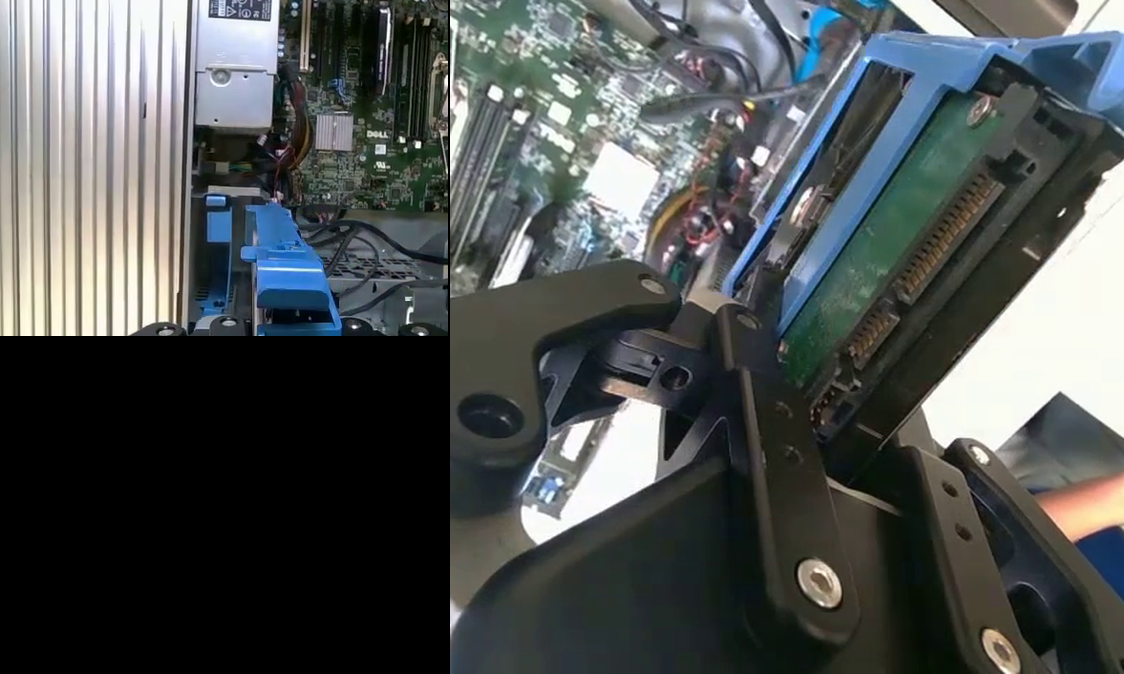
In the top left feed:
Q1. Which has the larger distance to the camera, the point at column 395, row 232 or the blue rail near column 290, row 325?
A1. point at column 395, row 232

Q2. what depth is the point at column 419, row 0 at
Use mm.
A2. 445

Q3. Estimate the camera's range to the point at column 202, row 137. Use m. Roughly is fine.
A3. 0.35

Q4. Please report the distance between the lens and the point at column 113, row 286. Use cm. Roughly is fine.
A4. 51

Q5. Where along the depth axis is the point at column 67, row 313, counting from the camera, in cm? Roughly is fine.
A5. 51

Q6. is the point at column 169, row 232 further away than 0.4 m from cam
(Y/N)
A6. Y.

